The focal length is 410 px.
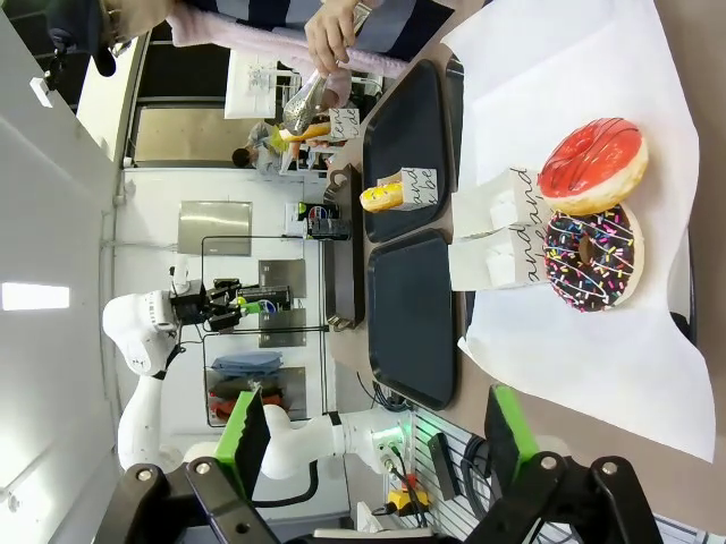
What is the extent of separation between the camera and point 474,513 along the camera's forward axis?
2.373 feet

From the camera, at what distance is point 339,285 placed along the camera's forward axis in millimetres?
1012

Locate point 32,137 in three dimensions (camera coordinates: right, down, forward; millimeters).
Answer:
(-2037, -876, 1818)

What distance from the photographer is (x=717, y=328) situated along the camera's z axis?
20.4 cm

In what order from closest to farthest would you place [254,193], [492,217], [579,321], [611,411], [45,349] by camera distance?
[611,411], [579,321], [492,217], [45,349], [254,193]

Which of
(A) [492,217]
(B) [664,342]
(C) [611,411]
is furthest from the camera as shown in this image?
(A) [492,217]

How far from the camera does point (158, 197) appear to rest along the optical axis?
330.1 centimetres

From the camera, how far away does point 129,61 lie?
2924mm

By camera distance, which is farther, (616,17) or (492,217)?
(492,217)

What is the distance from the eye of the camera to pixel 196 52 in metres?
3.415

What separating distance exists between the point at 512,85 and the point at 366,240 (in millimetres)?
519

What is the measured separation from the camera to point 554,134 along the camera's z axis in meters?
0.343

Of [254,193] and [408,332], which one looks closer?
[408,332]

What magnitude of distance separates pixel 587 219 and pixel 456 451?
665mm

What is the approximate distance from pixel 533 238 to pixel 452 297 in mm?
209

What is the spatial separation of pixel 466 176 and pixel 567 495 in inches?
16.73

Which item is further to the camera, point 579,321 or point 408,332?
point 408,332

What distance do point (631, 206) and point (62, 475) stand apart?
124.63 inches

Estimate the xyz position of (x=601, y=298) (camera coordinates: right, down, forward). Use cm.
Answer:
(17.3, 1.4, 26.5)

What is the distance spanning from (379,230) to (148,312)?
1.616 ft

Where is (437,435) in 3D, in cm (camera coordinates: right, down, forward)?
(16.5, 35.0, 86.8)

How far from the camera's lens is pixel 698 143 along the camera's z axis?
20.6 cm

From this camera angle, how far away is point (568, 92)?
31.9 cm
